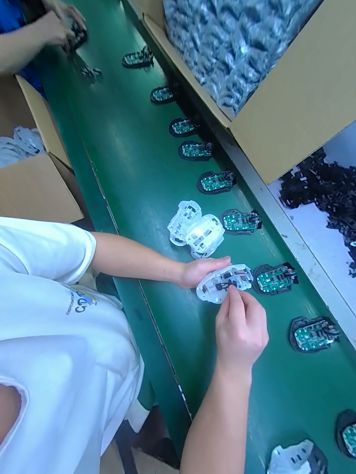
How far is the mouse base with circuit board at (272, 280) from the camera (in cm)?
38.9
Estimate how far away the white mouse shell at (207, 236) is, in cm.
36.6
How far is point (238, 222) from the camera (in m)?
0.415
